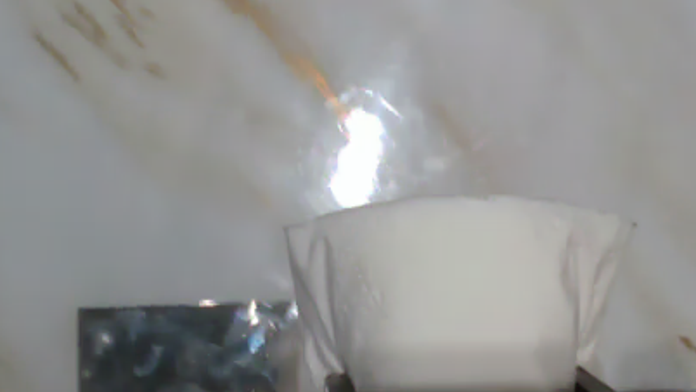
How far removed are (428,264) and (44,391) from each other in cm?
22.1

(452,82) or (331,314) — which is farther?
(452,82)

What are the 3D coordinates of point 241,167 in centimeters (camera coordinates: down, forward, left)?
(-1.2, 33.4, 4.6)

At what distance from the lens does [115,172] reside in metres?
0.334

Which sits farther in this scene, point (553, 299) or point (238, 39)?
point (238, 39)

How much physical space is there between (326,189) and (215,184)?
48 millimetres

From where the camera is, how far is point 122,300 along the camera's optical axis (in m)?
0.330

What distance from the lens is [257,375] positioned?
1.052ft

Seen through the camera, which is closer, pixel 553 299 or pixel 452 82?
pixel 553 299

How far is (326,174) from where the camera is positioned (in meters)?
0.334

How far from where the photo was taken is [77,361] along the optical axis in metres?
0.327

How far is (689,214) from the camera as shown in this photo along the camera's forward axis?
1.091 ft

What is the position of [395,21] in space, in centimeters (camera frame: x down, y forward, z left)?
(-7.5, 33.9, -2.0)

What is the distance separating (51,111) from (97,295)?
0.268ft

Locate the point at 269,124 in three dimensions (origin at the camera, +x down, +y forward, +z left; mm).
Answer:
(-31, 336, 34)

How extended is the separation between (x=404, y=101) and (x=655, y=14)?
0.112 meters

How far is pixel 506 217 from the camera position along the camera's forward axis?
0.179 metres

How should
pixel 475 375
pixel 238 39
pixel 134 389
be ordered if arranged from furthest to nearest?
pixel 238 39 > pixel 134 389 > pixel 475 375

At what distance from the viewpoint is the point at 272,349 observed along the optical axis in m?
0.322

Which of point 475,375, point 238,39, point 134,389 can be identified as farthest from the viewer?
point 238,39

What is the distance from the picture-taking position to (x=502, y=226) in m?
0.178

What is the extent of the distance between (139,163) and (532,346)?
0.708ft

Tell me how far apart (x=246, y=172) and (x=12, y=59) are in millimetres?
113
